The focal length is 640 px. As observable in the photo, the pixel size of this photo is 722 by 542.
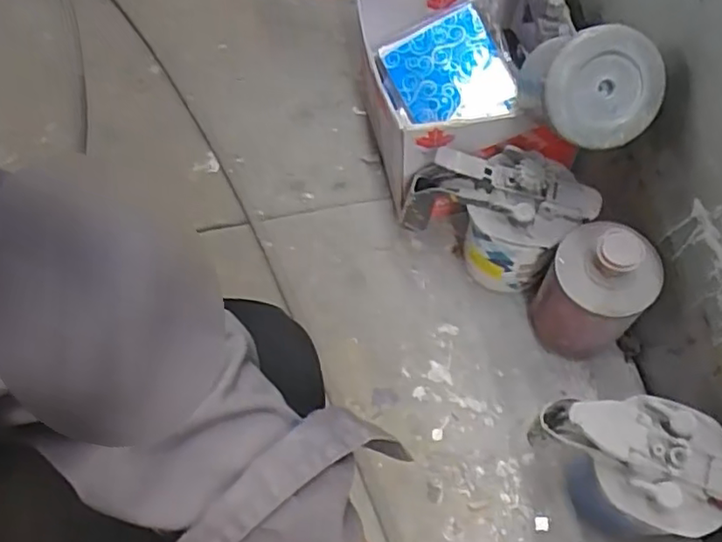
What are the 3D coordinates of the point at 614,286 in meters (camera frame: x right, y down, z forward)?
(0.238, 0.014, 0.598)

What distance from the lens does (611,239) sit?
1.947 feet

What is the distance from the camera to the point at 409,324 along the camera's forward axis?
761 mm

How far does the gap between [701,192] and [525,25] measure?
11.82 inches

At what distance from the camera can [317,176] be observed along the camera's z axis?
868 millimetres

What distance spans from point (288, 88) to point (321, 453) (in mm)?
810

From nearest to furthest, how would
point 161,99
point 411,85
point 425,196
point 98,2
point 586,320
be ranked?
point 586,320 < point 425,196 < point 411,85 < point 161,99 < point 98,2

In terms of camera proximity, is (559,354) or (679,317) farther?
(559,354)

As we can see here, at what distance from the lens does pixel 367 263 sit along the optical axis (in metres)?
0.808

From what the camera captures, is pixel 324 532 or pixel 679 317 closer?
pixel 324 532

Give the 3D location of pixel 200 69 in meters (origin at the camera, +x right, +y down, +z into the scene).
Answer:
(-0.258, -0.324, 1.029)

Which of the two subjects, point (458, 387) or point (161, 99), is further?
point (161, 99)

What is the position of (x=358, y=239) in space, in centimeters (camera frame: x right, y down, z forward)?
(-0.3, -4.0, 82.0)

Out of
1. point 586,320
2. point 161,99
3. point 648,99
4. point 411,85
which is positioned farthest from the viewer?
point 161,99

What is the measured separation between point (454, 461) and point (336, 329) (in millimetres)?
206

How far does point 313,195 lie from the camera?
0.852 meters

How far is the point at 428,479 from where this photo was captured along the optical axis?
68.8 cm

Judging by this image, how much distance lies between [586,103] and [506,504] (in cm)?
41.0

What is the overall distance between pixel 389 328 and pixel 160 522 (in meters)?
0.474

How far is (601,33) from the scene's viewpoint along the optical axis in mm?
512

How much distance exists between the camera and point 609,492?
0.547 m

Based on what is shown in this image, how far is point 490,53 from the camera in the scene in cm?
75.4

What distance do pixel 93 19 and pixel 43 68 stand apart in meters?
0.117
